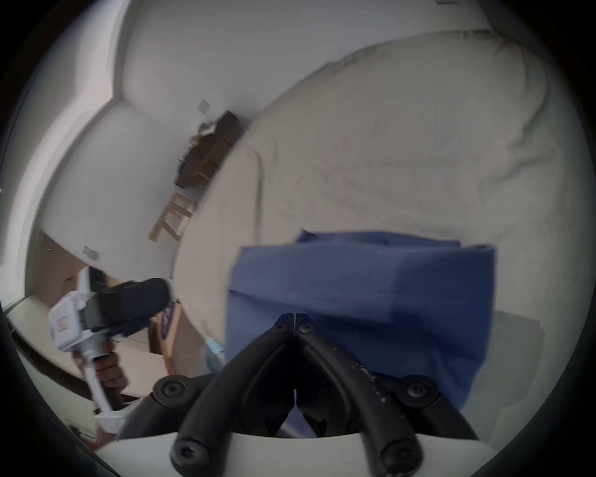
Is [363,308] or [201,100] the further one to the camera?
[201,100]

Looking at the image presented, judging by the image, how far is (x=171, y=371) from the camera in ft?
4.146

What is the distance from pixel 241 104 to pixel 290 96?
0.783 metres

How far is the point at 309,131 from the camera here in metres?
0.370

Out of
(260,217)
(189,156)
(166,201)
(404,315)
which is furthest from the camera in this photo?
(166,201)

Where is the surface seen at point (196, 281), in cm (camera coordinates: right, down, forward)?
(-27.6, 11.6, 42.3)

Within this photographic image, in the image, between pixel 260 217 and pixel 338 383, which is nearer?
pixel 338 383

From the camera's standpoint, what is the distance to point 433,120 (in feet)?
0.518

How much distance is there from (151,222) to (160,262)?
0.492 metres

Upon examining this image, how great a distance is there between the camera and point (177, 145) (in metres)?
1.762

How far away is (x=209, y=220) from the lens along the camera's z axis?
1.892 ft

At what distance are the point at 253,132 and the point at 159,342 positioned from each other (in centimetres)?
272.7

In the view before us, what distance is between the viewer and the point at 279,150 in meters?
0.427

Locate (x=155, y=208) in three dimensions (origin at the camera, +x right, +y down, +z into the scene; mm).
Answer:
(-1705, -359, 1634)

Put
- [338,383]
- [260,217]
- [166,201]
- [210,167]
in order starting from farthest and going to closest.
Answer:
[166,201], [210,167], [260,217], [338,383]

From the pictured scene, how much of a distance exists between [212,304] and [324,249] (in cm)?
27.4

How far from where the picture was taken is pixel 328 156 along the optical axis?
27.0 centimetres

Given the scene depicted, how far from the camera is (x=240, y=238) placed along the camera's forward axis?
342 millimetres

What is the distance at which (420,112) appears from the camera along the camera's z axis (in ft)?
0.580

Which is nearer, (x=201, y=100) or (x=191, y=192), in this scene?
(x=201, y=100)

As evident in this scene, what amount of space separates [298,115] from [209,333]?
2.128ft

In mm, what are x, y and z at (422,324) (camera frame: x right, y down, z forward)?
(86, 59, 92)

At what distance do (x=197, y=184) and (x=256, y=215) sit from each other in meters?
2.183
